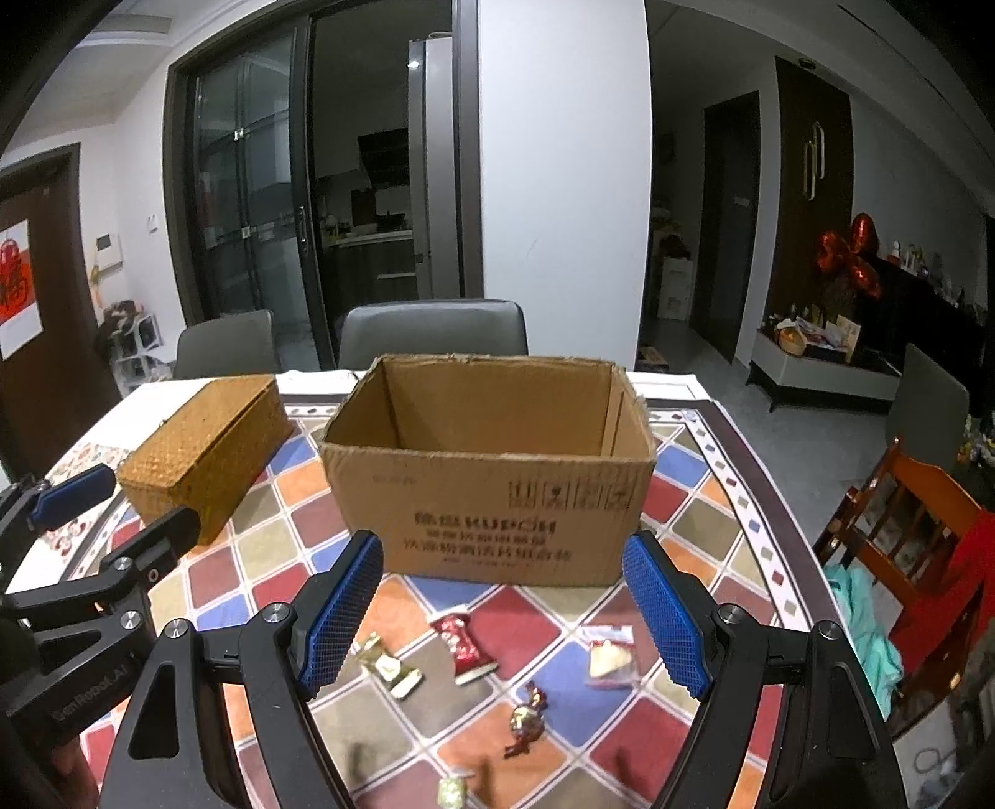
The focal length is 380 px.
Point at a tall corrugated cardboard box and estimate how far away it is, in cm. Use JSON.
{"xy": [509, 470], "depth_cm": 23.8}
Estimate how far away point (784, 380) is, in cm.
178.9
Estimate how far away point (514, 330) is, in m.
0.70
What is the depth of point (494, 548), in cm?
28.6
